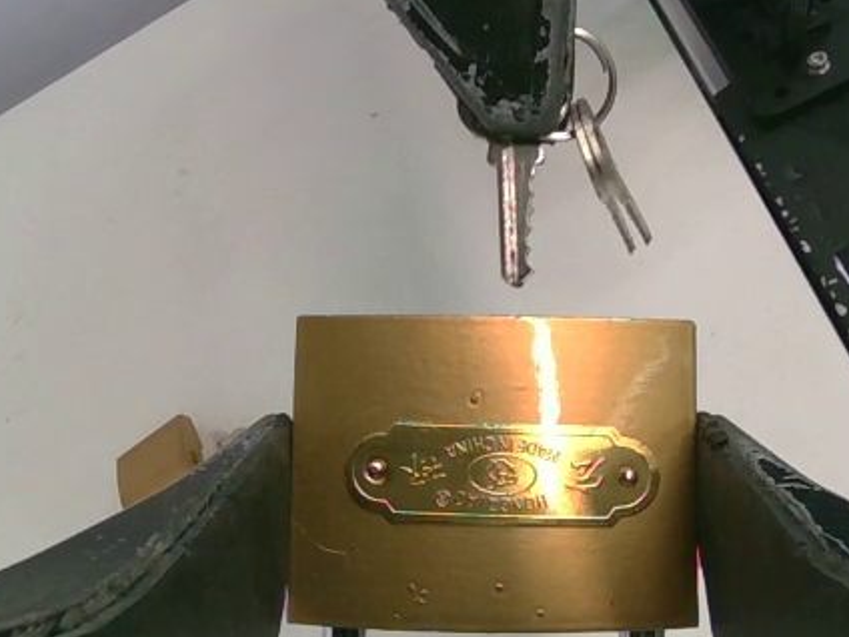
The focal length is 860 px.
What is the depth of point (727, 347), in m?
0.37
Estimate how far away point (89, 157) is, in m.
0.61
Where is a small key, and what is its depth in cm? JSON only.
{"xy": [517, 157], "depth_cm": 15.1}
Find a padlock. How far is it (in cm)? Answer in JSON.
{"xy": [493, 517], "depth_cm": 13.5}
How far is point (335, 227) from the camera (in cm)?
48.6
